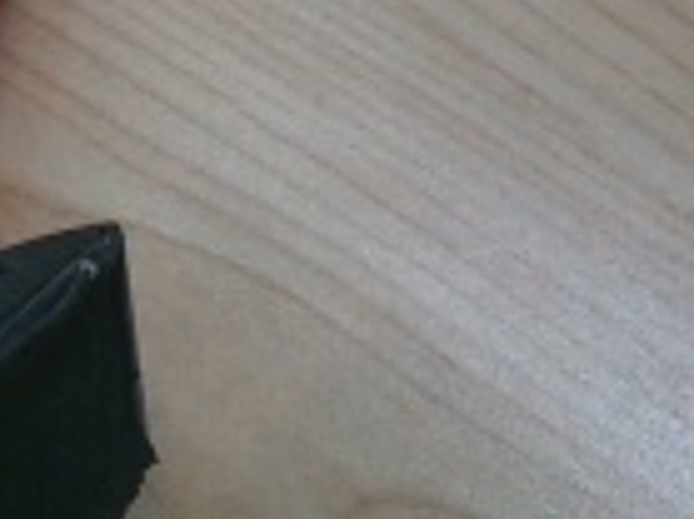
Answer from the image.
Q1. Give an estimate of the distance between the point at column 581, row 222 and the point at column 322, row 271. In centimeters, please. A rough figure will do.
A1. Close to 3 cm.

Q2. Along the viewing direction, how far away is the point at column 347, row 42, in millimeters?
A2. Depth: 135 mm.

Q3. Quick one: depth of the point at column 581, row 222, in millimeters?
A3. It's about 119 mm away.

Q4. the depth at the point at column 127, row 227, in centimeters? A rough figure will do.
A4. 13 cm from the camera.

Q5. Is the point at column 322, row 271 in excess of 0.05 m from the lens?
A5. yes

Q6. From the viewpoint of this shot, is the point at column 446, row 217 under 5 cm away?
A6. no

